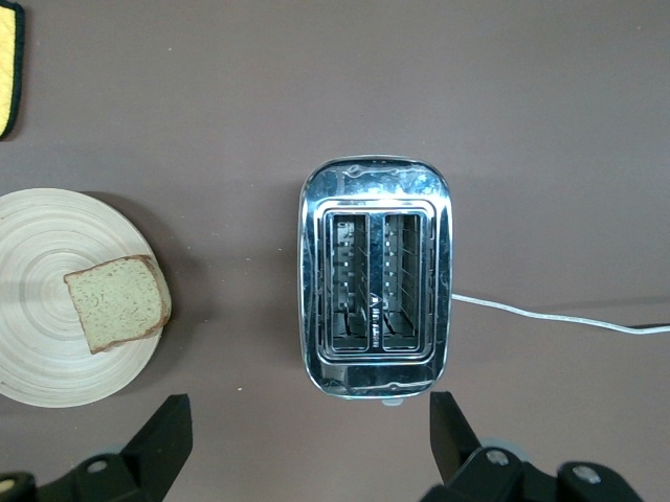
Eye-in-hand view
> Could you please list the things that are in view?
In view are a toaster with a cord, a slice of bread, a round plate, part of a yellow item with a dark edge, the surface beneath them, and black gripper parts.
> What is the direct line distance between the toast @ [117, 302] and the toaster @ [378, 278], in centimetres? Roughly is fine.
The toast @ [117, 302] and the toaster @ [378, 278] are 36 cm apart.
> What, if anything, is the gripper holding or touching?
The gripper does not appear to be holding or touching anything.
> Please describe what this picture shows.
The picture shows a top-down view of a grey-brown surface with a shiny two-slot toaster, a slice of bread on a round, pale plate, part of a yellow item with a dark edge, and black gripper parts at the bottom.
